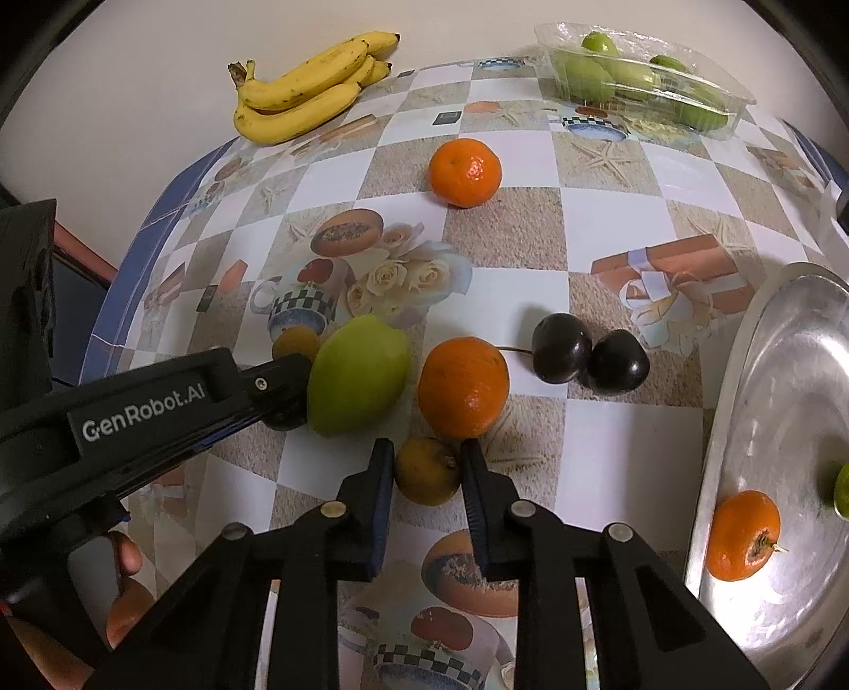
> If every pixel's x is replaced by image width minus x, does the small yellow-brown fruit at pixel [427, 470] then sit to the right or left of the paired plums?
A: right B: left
A
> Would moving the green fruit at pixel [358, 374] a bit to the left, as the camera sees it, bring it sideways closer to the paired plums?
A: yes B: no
B
